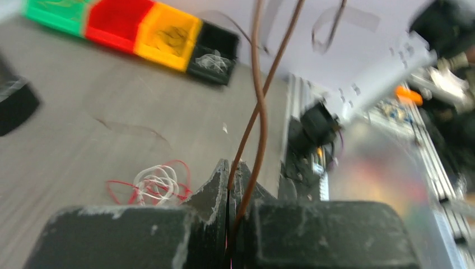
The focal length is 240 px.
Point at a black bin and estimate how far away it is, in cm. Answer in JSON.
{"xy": [213, 60], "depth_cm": 68.9}
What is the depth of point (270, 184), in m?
0.532
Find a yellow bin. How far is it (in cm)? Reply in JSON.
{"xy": [168, 27], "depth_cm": 69.2}
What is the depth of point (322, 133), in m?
0.515
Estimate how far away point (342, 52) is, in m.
0.741
